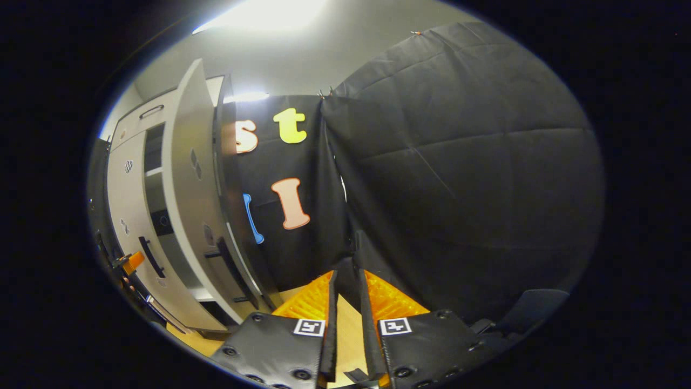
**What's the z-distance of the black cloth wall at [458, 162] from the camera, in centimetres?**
43.9 cm

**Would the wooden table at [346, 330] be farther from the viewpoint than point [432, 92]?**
yep

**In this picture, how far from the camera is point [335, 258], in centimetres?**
109.9 cm

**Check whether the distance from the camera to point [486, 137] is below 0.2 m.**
nope

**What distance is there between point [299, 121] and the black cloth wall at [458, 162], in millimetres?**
990 mm

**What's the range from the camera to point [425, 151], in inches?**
20.9 in

